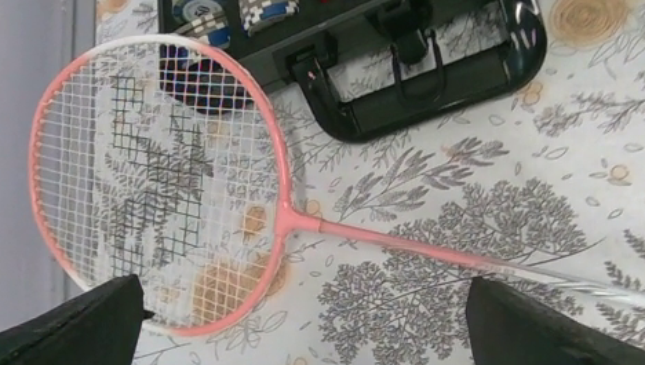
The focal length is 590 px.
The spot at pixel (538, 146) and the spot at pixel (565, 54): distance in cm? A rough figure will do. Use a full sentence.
Taking depth into account, the spot at pixel (538, 146) and the spot at pixel (565, 54) are 5 cm apart.
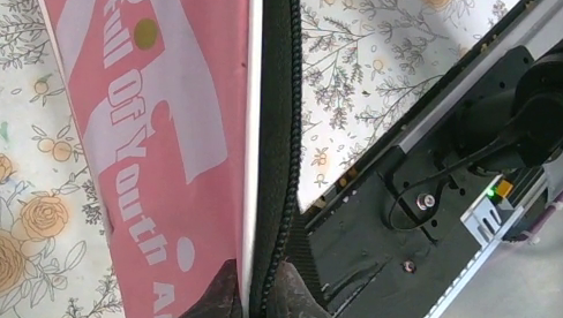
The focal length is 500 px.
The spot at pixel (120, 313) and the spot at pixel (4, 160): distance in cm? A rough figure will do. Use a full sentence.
Taking depth into account, the spot at pixel (120, 313) and the spot at pixel (4, 160) are 12 cm apart.
